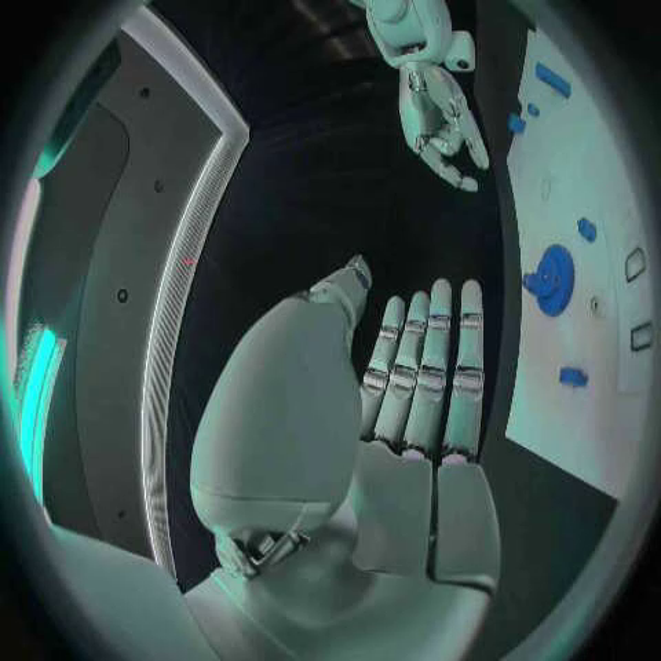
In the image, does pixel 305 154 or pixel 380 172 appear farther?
pixel 305 154

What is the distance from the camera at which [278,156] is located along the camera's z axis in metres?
1.057

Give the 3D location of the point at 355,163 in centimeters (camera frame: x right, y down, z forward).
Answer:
(10.8, -65.6, 77.6)

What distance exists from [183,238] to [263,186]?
656 mm

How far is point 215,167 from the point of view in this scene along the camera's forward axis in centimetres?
116.6

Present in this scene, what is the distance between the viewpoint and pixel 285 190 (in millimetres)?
911

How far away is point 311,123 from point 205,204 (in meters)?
0.939

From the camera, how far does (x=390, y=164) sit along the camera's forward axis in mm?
698

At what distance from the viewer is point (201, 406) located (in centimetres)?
79.5

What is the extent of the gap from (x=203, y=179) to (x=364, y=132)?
1255 mm

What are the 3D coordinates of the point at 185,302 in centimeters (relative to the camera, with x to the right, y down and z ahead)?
(-101.2, -15.3, 103.2)

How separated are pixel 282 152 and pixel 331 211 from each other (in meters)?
0.740

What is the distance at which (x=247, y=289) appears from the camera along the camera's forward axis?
32.67 inches

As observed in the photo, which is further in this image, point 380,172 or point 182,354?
point 182,354

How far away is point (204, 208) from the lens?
1.121 meters

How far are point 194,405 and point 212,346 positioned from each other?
0.294 m

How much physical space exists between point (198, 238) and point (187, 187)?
36.6cm

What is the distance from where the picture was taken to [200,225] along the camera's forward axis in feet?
3.613

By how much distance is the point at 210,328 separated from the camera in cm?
88.5

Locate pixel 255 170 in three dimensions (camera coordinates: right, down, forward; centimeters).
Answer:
(-58.4, -95.7, 113.0)
